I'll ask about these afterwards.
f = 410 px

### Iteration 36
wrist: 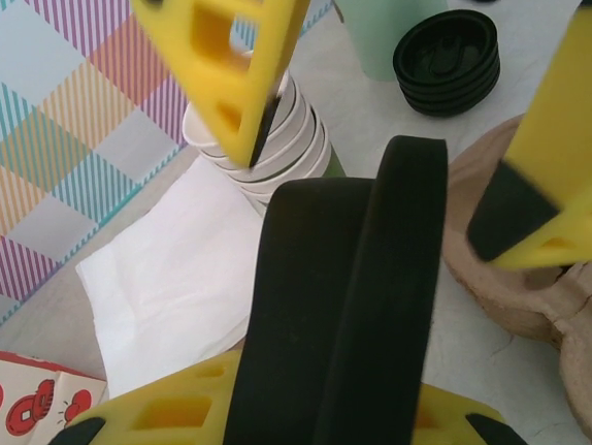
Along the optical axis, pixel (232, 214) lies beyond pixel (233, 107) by 12 inches.
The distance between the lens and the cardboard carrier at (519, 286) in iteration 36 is 9 inches.

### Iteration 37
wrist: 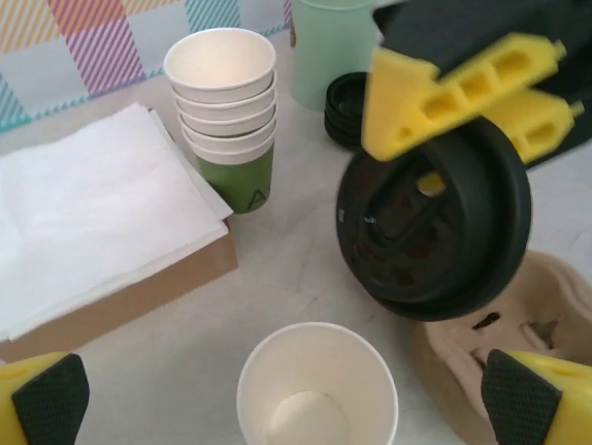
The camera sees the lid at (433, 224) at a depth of 6 inches.
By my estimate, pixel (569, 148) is 6 inches from the camera.
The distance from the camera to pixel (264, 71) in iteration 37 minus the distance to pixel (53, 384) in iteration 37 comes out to 9 inches.

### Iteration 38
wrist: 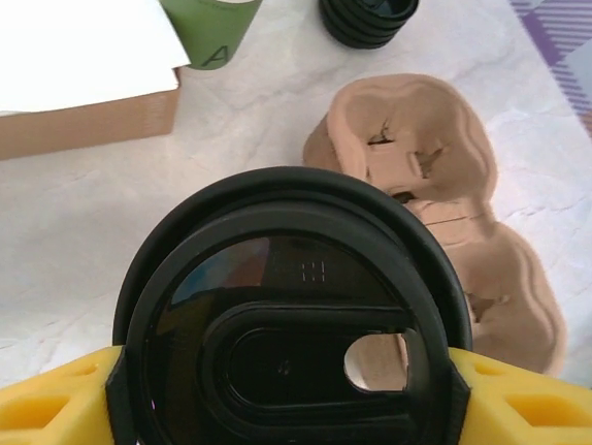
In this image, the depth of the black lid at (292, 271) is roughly 3 inches.
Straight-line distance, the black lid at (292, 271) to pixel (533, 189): 18 inches.
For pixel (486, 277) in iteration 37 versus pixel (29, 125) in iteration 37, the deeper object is pixel (29, 125) in iteration 37.

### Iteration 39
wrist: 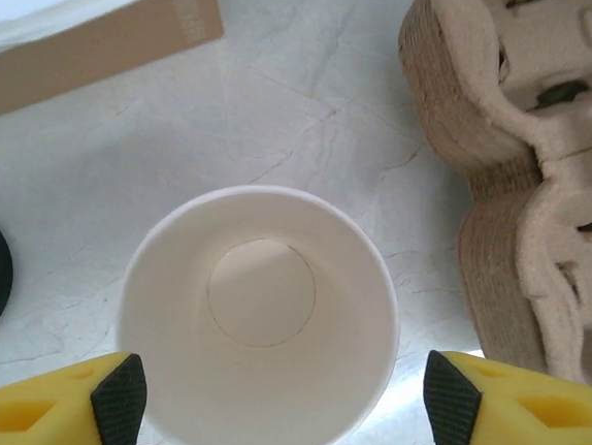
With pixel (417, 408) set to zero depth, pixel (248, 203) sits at -4 inches.
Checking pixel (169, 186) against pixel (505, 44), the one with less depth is pixel (505, 44).

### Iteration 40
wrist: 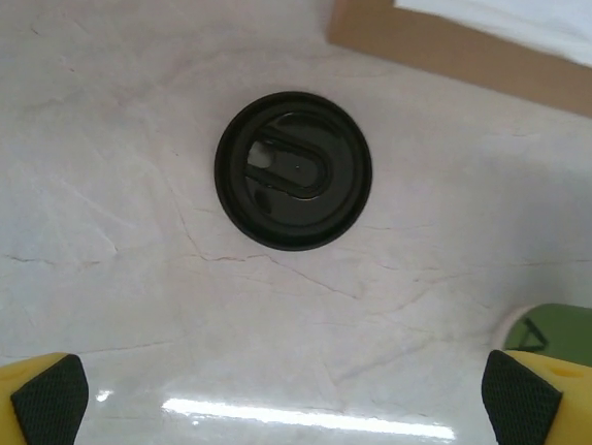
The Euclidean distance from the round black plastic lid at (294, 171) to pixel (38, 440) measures 7 inches.
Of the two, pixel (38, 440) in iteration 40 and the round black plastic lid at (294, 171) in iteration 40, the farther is the round black plastic lid at (294, 171) in iteration 40.
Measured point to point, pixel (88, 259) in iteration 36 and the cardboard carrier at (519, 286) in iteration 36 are 16 inches apart.
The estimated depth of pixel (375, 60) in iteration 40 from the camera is 9 inches.
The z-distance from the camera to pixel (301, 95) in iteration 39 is 10 inches.
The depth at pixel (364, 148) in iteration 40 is 9 inches.
